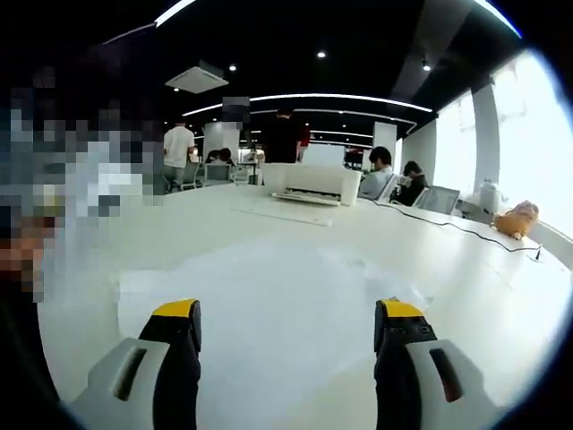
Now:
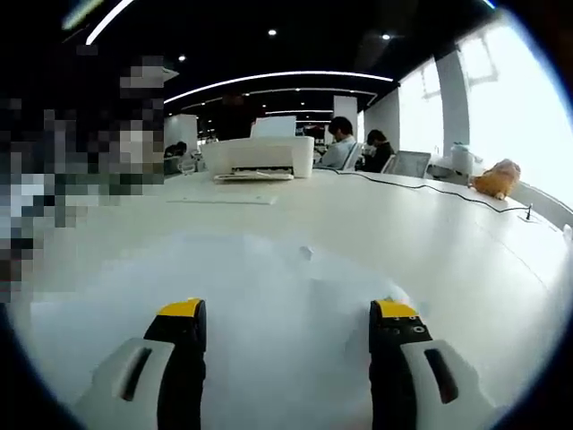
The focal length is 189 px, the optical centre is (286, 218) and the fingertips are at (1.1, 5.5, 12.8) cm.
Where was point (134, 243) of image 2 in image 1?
[212, 245]
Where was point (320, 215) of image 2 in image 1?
[366, 240]
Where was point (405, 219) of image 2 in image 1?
[428, 253]
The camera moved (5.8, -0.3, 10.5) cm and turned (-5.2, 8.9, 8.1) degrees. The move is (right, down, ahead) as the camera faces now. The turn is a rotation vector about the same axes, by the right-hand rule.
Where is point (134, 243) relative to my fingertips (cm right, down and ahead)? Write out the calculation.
Match in image 1: (212, 245)
Lens distortion: too large to triangulate
Depth ~ 21.2 cm
Right of the camera ~ -22.7 cm
Down from the camera ~ 3.8 cm
Offset = (right, down, depth) - fingertips = (-22.7, 3.8, 21.2) - (1.1, 5.5, 12.8) = (-23.8, -1.7, 8.4) cm
Between the fingers? no
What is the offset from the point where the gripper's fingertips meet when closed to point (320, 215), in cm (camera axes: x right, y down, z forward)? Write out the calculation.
Match in image 1: (366, 240)
Lens distortion: too large to triangulate
Depth ~ 30.3 cm
Right of the camera = (x - centre x) * depth / focal length = (320 - 286) * 30.3 / 189 = 5.5 cm
Down from the camera = (y - centre y) * depth / focal length = (215 - 218) * 30.3 / 189 = -0.5 cm
Offset = (right, down, depth) - fingertips = (5.5, -0.5, 30.3) - (1.1, 5.5, 12.8) = (4.4, -6.0, 17.5) cm
Between the fingers? no
